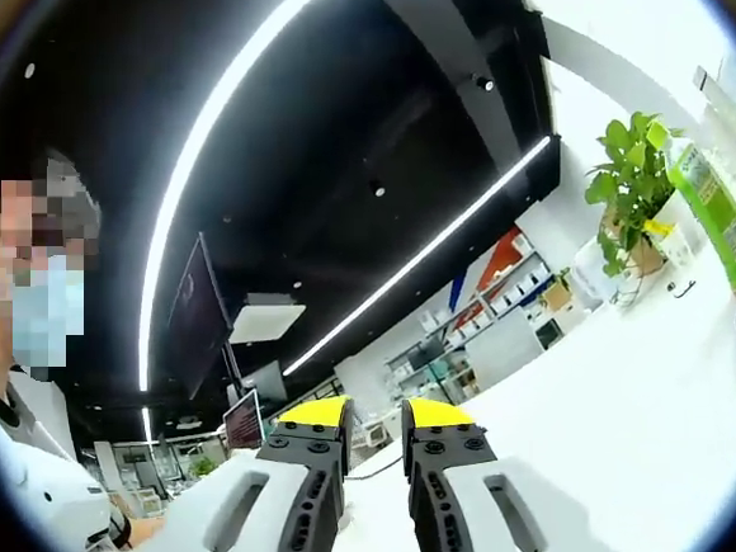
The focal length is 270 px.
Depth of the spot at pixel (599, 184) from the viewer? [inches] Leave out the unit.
17.4
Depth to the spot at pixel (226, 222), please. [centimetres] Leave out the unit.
233.9
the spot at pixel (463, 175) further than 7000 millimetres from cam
no
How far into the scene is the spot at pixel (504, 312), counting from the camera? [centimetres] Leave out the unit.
455.1
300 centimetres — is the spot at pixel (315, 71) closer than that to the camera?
yes
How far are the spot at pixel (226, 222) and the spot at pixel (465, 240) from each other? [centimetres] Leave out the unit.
388.0
